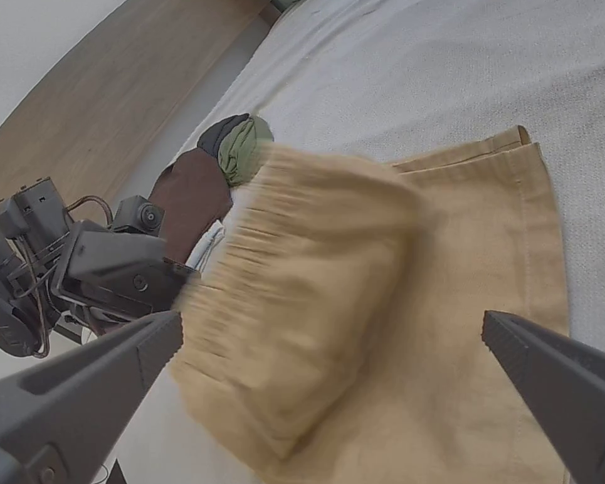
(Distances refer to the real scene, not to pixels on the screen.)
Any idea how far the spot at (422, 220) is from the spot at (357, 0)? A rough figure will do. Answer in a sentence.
The real-world distance between the spot at (422, 220) and the spot at (357, 0) is approximately 649 millimetres.

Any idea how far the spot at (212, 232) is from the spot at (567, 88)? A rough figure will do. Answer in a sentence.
The real-world distance between the spot at (212, 232) and the spot at (567, 88) is approximately 450 millimetres.

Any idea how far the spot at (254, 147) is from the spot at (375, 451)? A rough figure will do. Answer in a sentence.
The real-world distance between the spot at (254, 147) and the spot at (375, 451) is approximately 434 millimetres.

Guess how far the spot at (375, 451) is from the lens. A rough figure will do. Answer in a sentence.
Relative to the camera, the spot at (375, 451) sits at a depth of 180 millimetres.

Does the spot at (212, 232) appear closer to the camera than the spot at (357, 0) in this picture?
yes

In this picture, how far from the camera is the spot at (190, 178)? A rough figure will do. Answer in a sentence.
The range from the camera to the spot at (190, 178) is 570 millimetres.

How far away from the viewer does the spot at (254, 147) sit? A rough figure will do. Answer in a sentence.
In this image, the depth of the spot at (254, 147) is roughly 497 millimetres.

